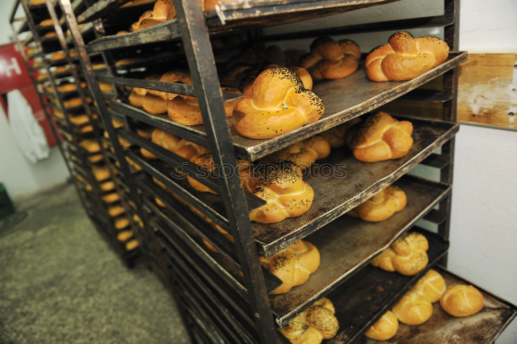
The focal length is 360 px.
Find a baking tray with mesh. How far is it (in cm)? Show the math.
Position in the image: (349, 185)
Edges: (258, 244), (456, 123)
Size in pixels = √((456 − 258)² + (244 − 123)²) = 232 px
True size ≈ 48.5 cm
Depth = focal length × true size ÷ size in pixels = 360 × 48.5 ÷ 232 = 75.3 cm
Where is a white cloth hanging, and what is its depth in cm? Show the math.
Position in the image: (26, 128)
Edges: (11, 91), (39, 159)
Size in pixels = √((39 − 11)² + (159 − 91)²) = 74 px
True size ≈ 53.2 cm
Depth = focal length × true size ÷ size in pixels = 360 × 53.2 ÷ 74 = 258.8 cm
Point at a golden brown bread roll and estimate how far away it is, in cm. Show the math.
Position in the image: (275, 105)
Edges: (233, 119), (314, 93)
Size in pixels = √((314 − 233)² + (119 − 93)²) = 85 px
True size ≈ 13.6 cm
Depth = focal length × true size ÷ size in pixels = 360 × 13.6 ÷ 85 = 57.6 cm
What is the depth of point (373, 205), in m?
0.93
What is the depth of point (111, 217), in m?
1.68
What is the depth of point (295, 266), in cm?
75.2
